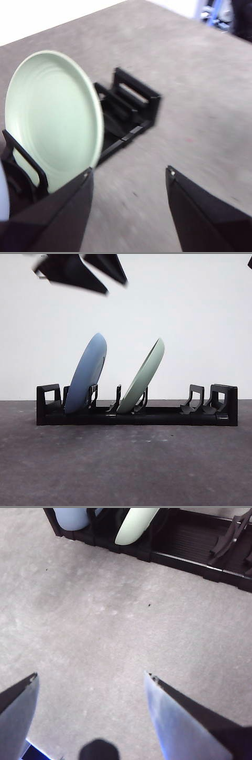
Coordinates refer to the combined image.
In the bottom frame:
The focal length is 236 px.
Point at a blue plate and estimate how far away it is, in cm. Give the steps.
Location: (71, 517)
Opposite edges: (57, 519), (88, 519)
Size in pixels = 88 − 57 = 31 px
Real size ≈ 5.5 cm
Depth = focal length × real size ÷ size in pixels = 236 × 5.5 ÷ 31 = 41.9 cm
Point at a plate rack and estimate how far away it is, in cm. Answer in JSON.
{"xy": [197, 547], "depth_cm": 39.1}
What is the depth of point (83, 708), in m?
0.321
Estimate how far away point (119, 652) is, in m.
0.346
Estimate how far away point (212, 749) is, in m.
0.075
